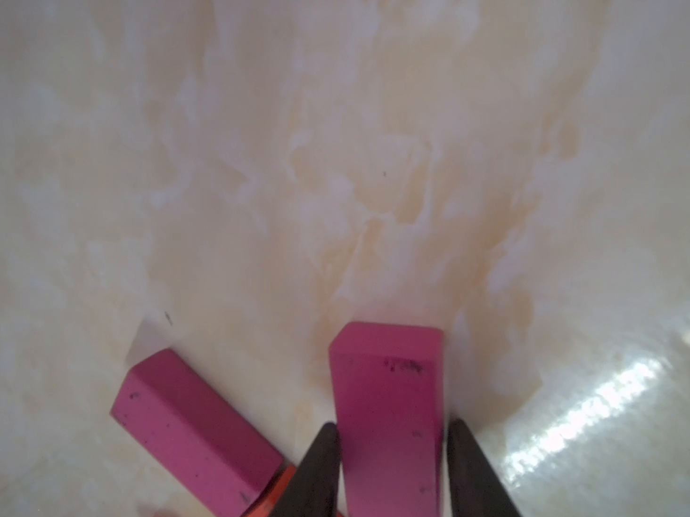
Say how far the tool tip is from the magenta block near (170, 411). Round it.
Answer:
around 8 centimeters
